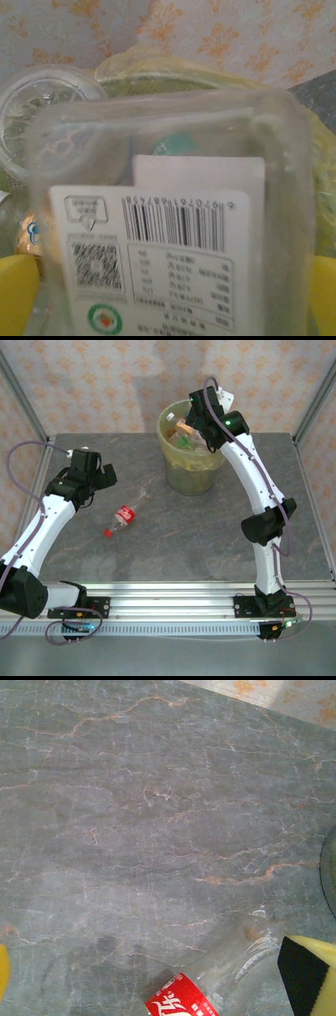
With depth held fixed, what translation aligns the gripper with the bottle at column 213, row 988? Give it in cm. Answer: Right by 7.6 cm, then down by 19.3 cm.
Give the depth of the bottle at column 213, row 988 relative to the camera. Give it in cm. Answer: 29.6 cm.
